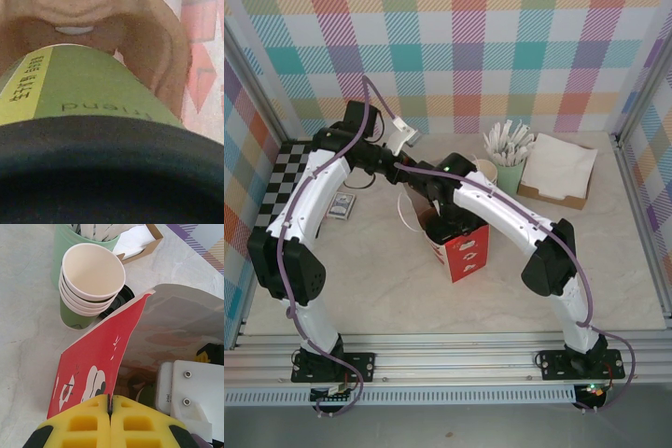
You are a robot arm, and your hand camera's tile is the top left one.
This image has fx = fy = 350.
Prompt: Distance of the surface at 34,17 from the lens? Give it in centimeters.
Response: 17.5 cm

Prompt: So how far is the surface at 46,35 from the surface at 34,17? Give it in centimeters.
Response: 2.1 cm

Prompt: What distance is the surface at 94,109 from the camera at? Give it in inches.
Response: 2.6 in

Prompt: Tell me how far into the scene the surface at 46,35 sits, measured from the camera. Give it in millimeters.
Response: 195 mm

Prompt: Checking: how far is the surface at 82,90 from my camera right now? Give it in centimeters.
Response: 7.9 cm

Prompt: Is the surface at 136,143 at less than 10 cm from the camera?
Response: yes

